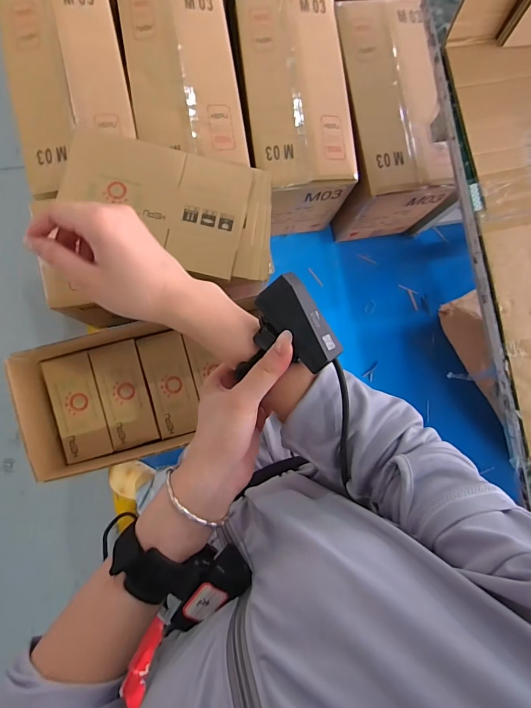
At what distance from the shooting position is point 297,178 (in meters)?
1.10

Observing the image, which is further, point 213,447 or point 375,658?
point 213,447

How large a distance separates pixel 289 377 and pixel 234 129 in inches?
39.83

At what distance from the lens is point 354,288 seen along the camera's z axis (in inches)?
58.99

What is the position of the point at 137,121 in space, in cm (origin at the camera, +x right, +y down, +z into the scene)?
(-34.7, -62.6, 105.8)

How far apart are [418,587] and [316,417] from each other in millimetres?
126

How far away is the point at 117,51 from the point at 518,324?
119.5cm

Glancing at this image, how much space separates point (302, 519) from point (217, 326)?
0.16m

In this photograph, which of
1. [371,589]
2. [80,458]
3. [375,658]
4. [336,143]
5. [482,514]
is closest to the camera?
[375,658]

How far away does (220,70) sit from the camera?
1074mm

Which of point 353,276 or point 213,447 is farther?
point 353,276

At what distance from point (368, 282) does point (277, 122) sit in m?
0.67

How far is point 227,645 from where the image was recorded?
241 mm

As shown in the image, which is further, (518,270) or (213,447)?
(518,270)

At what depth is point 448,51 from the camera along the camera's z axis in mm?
717

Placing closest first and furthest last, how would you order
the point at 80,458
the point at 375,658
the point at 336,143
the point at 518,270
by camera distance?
the point at 375,658 < the point at 518,270 < the point at 80,458 < the point at 336,143

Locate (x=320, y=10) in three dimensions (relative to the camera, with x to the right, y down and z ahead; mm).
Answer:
(155, -977, 1115)

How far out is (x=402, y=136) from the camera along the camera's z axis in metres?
1.11

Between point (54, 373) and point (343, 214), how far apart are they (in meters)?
0.99

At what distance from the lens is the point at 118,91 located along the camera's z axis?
3.446 ft

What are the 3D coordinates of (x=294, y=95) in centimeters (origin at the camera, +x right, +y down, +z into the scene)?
(7.9, -70.6, 107.0)

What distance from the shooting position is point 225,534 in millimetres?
369

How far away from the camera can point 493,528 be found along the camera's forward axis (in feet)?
0.72
